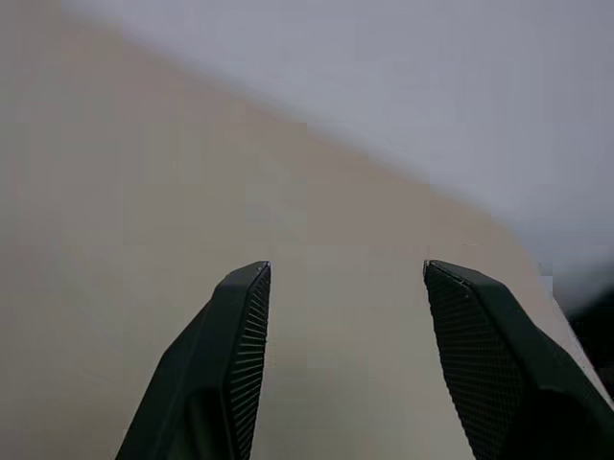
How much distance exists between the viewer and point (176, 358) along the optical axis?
0.066m

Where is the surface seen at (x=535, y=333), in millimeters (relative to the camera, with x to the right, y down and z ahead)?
(40, 17, 65)

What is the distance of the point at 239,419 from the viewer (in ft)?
0.208

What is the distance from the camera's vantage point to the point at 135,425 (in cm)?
5.9

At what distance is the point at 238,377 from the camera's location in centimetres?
6.3

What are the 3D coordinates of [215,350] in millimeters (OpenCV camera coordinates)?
(-15, 19, 62)

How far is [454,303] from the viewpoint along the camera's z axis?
0.082 meters

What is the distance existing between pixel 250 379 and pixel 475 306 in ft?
0.148

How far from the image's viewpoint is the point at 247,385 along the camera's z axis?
68mm

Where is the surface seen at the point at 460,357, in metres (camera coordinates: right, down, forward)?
(0.032, 0.026, 0.079)

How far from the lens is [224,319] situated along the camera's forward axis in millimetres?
69

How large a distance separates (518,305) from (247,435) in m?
0.056

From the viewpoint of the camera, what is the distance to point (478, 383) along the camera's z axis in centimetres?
7.1

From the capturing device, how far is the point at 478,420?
0.071 meters

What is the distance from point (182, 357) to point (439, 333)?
0.196 ft
